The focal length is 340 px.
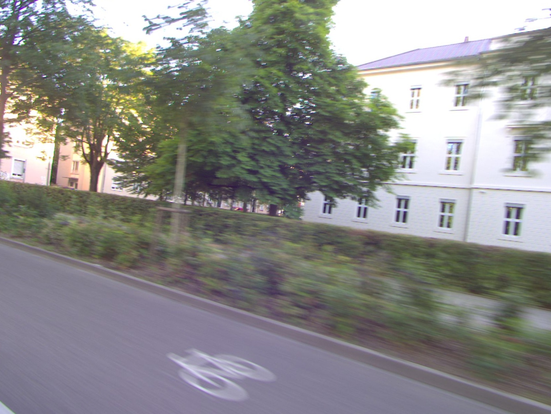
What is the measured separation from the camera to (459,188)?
23.6 m

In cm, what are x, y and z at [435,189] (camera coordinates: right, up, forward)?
(1138, 117, 2436)

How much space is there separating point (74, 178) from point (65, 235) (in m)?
45.0

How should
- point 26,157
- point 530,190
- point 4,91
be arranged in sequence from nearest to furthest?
point 4,91
point 530,190
point 26,157

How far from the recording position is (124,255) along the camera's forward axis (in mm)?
7020

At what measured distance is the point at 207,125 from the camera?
6.49 m

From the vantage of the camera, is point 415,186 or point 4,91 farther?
point 415,186

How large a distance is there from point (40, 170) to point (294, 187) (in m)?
34.0

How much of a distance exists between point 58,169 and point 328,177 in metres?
48.3

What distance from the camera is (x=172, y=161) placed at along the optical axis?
15.6 metres

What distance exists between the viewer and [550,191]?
67.2 feet

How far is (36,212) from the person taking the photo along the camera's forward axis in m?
11.0

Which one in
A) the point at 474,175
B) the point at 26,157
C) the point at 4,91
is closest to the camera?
the point at 4,91

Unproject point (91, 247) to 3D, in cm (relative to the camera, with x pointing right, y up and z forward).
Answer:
(-467, -99, 856)

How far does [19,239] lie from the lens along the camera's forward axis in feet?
29.0

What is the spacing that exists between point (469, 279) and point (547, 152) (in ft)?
14.7

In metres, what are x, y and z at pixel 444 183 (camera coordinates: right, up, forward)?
(11.85, 1.61, 24.12)

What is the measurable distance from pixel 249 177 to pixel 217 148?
1780mm

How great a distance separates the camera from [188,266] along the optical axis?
7.76 meters

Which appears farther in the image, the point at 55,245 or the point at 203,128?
the point at 55,245

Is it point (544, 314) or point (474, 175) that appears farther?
point (474, 175)

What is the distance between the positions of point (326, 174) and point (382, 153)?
4017 millimetres

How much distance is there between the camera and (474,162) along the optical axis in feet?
76.4
